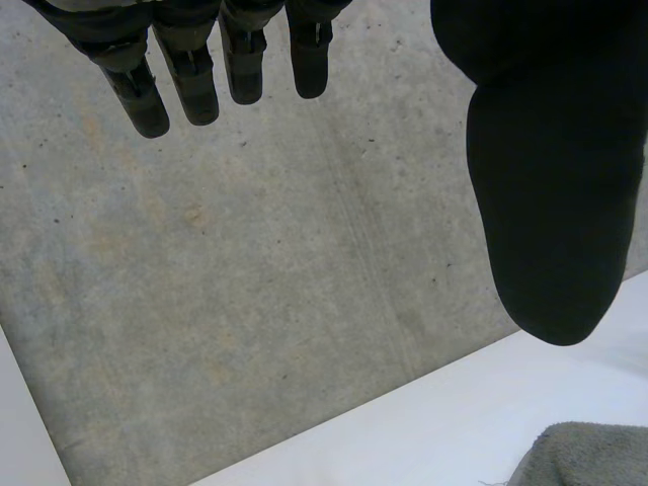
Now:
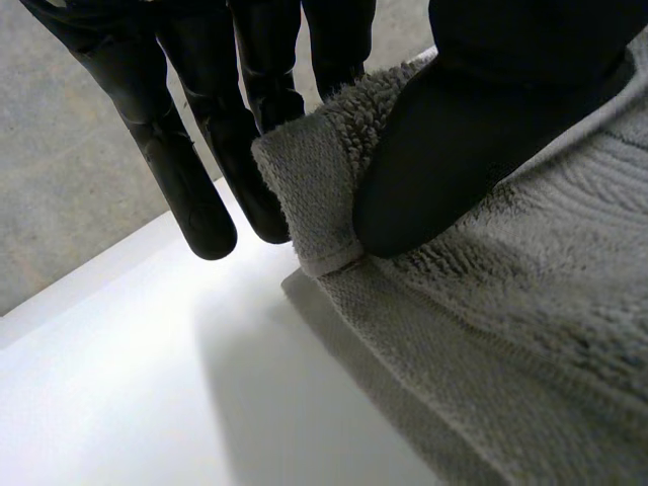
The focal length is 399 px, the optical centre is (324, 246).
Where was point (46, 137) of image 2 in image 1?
[186, 393]
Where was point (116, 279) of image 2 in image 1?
out of view
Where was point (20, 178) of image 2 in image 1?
[161, 419]
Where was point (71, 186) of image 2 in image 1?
[191, 428]
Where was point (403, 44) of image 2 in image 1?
[464, 342]
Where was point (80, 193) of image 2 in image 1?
[195, 434]
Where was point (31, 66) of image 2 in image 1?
[192, 348]
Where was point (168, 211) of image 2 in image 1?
[252, 456]
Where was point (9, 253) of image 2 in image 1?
[137, 471]
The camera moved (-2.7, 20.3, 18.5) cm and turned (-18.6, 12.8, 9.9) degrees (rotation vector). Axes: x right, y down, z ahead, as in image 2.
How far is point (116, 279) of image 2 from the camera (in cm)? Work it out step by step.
Same point in image 1: out of view, so can't triangulate
Depth ≈ 38.6 cm
